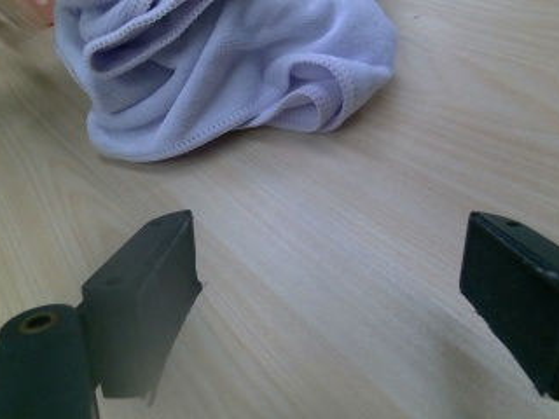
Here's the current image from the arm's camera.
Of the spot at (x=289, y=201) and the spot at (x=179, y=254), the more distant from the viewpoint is the spot at (x=289, y=201).
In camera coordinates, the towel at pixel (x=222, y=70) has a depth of 19 cm.
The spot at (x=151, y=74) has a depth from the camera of 20 cm.
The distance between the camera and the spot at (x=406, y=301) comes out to 14 cm.
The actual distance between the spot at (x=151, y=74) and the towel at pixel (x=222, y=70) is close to 4 cm.
